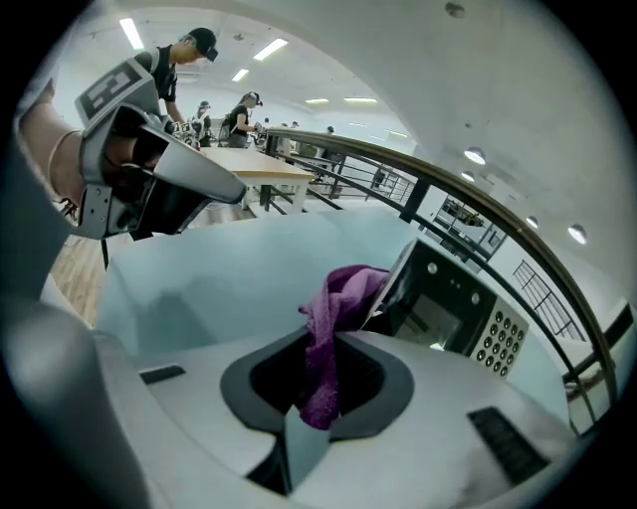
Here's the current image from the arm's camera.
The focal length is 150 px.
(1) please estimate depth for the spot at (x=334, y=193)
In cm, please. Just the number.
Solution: 268.7
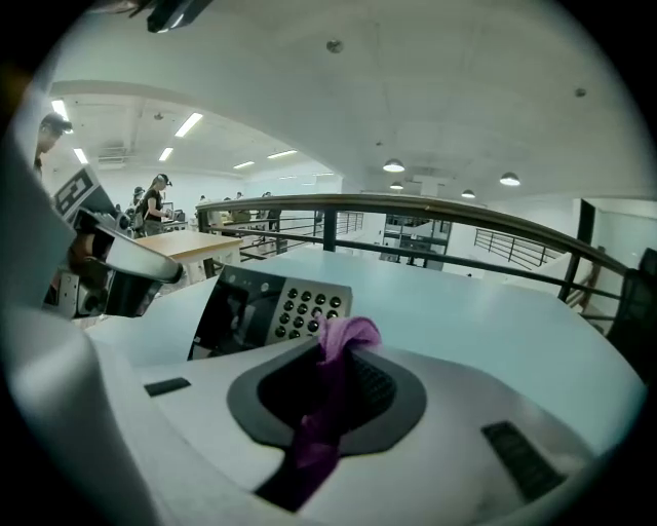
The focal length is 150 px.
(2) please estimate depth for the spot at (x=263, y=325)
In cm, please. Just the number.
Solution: 12.6
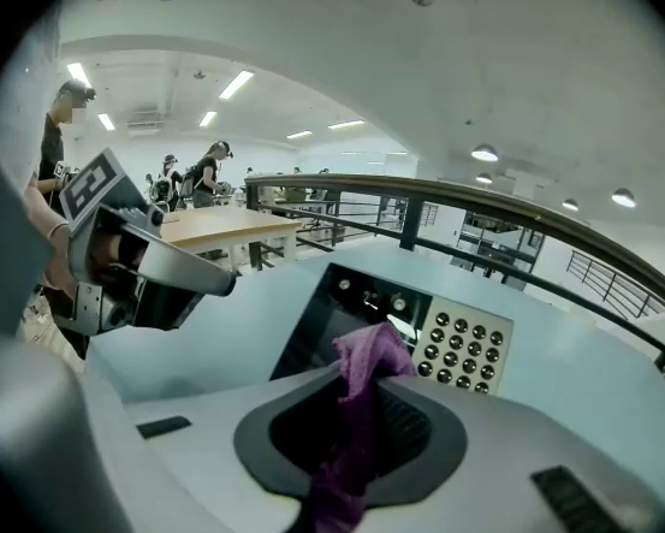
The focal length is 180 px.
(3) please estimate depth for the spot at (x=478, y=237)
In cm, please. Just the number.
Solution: 537.3
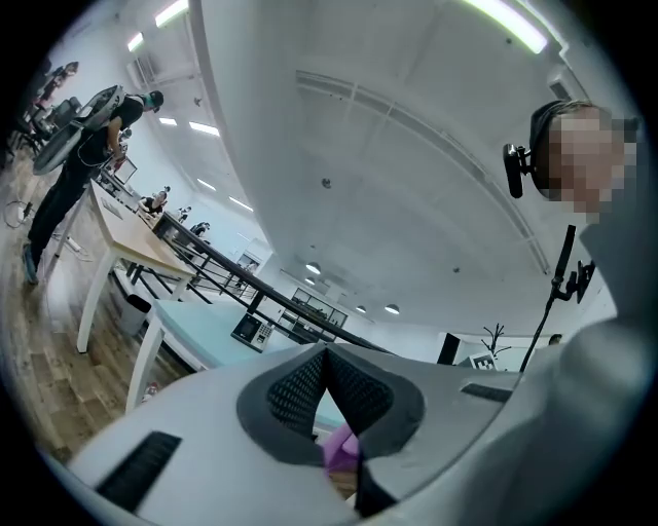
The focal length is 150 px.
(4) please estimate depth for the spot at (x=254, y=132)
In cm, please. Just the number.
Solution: 162.2
